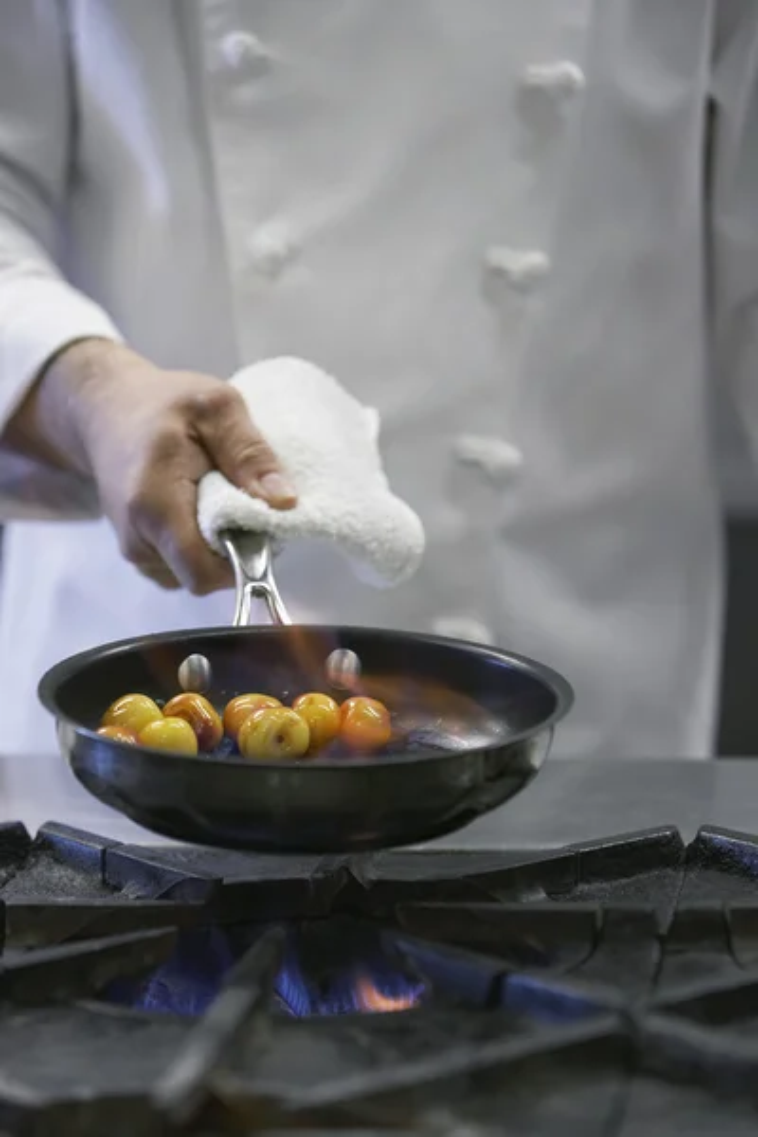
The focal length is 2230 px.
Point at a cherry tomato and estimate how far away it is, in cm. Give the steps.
Pixel: (273, 734)
Opposite edges: (237, 736), (309, 732)
Size in pixels = √((309 - 237)² + (736 - 732)²) = 72 px
Physical size ≈ 3.2 cm
Depth = focal length × physical size / size in pixels = 2230 × 3.2 / 72 = 99.1 cm
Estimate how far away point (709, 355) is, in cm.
161.4
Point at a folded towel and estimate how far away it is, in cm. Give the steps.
Pixel: (319, 474)
Opposite edges: (239, 372), (402, 580)
Size in pixels = √((402 - 239)² + (580 - 372)²) = 264 px
Physical size ≈ 14.4 cm
Depth = focal length × physical size / size in pixels = 2230 × 14.4 / 264 = 121.6 cm
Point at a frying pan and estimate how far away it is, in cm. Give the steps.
Pixel: (313, 796)
Opposite edges: (59, 724), (552, 736)
Size in pixels = √((552 - 59)² + (736 - 724)²) = 493 px
Physical size ≈ 20.4 cm
Depth = focal length × physical size / size in pixels = 2230 × 20.4 / 493 = 92.3 cm
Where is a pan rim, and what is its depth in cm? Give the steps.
Pixel: (309, 628)
Opposite edges: (36, 688), (571, 700)
Size in pixels = √((571 - 36)² + (700 - 688)²) = 535 px
Physical size ≈ 23.3 cm
Depth = focal length × physical size / size in pixels = 2230 × 23.3 / 535 = 97.1 cm
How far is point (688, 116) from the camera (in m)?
1.527
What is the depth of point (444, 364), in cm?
151.8
